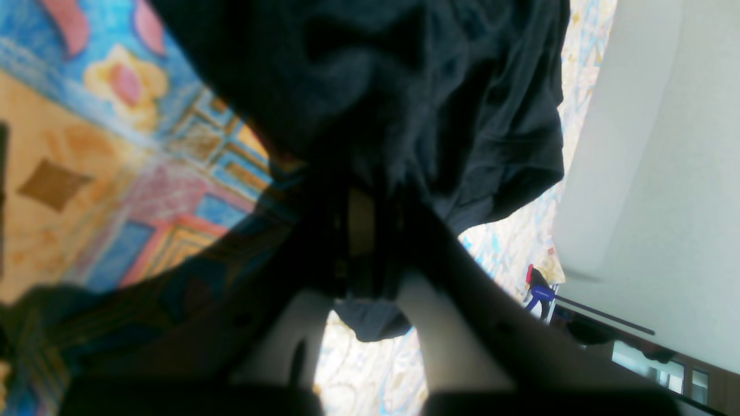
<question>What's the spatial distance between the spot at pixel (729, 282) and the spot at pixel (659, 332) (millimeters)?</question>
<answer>They're about 143 mm apart.</answer>
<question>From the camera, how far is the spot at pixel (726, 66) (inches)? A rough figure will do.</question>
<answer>The camera is 17 in from the spot at pixel (726, 66).</answer>
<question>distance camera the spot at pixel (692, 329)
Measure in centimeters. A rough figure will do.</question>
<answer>Estimated at 54 cm.</answer>
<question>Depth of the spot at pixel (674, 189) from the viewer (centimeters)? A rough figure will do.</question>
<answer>Roughly 50 cm from the viewpoint.</answer>
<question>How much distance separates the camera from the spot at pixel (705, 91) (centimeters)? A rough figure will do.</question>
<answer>Depth: 45 cm.</answer>
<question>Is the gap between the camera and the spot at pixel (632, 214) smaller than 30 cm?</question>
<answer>no</answer>
